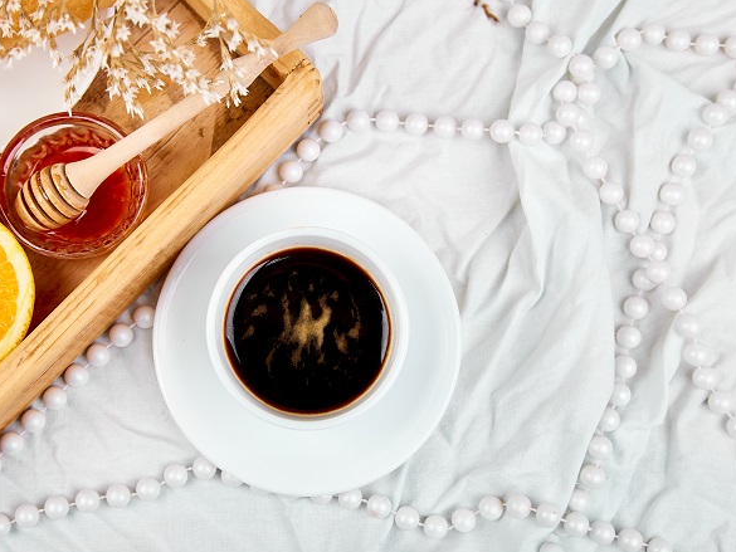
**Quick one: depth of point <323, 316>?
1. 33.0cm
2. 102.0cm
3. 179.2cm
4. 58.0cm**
4

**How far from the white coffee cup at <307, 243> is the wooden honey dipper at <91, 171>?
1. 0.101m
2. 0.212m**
1

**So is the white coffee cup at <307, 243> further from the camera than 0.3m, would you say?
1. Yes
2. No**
1

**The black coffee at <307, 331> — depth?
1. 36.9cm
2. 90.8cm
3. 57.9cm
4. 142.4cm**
3

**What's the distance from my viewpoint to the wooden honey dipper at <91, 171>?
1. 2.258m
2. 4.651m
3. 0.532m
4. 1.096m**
3

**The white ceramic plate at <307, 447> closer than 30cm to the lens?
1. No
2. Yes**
1

